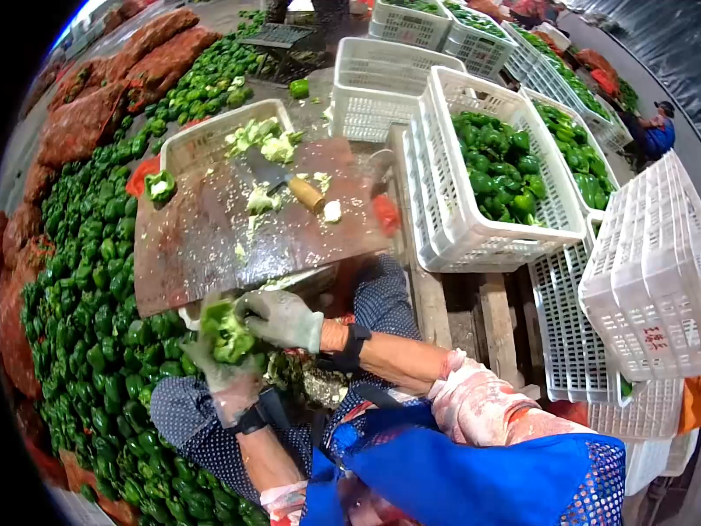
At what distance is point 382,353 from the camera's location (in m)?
0.323

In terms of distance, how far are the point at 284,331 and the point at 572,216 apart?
66.6 centimetres

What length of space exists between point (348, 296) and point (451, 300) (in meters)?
0.344

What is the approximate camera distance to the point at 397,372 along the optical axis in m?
0.327

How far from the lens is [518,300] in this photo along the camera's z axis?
2.724 ft

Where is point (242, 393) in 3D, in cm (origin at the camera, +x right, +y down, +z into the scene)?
(-16.0, 17.9, 32.9)

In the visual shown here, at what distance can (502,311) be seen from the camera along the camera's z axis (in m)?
0.653

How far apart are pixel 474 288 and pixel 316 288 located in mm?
496

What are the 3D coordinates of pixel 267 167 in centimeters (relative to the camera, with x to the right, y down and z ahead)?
(-18.1, -19.9, 52.6)

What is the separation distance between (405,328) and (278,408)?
11.74 inches

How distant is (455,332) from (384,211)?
45.0 centimetres

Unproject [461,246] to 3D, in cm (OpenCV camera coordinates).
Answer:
(22.4, -3.4, 51.6)

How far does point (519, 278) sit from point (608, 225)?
0.400 metres

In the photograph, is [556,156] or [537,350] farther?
[537,350]

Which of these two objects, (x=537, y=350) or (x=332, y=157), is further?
(x=537, y=350)

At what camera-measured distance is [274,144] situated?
520 mm

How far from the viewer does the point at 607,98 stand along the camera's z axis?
5.172 feet

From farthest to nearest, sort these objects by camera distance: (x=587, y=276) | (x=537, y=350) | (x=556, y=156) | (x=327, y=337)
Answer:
1. (x=537, y=350)
2. (x=556, y=156)
3. (x=587, y=276)
4. (x=327, y=337)

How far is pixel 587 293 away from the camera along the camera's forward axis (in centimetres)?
37.8

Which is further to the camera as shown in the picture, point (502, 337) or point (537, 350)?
point (537, 350)

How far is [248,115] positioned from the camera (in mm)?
621

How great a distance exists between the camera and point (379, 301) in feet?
1.821

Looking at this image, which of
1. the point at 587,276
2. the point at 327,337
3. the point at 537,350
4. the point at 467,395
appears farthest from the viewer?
the point at 537,350
